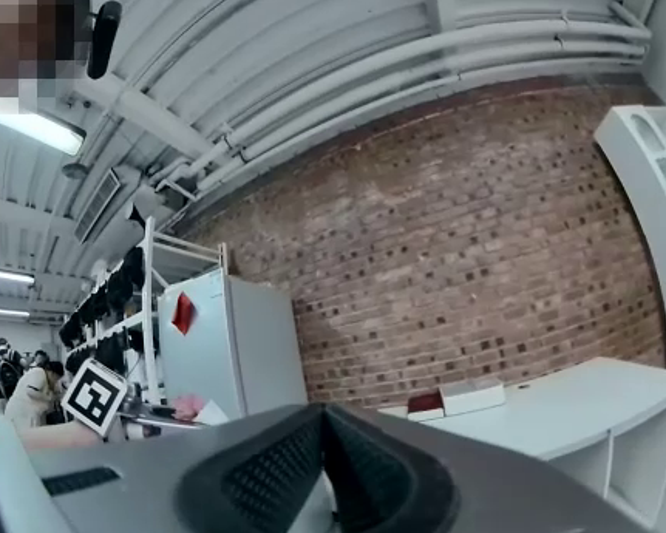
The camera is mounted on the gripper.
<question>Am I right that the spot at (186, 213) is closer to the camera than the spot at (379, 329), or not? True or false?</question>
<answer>false</answer>
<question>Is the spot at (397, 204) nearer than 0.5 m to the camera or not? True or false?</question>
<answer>false</answer>
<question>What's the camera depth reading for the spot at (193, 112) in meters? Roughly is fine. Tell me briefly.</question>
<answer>About 1.5 m from the camera.</answer>
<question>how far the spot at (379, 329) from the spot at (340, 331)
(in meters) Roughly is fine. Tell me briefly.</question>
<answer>Roughly 0.2 m in a straight line.</answer>
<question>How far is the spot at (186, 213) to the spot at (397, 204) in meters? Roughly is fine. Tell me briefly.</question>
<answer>Somewhere around 2.0 m.</answer>
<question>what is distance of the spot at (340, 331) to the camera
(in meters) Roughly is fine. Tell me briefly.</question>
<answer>Estimated at 1.3 m.</answer>
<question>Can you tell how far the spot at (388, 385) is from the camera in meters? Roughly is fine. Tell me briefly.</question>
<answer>1.1 m, roughly.</answer>
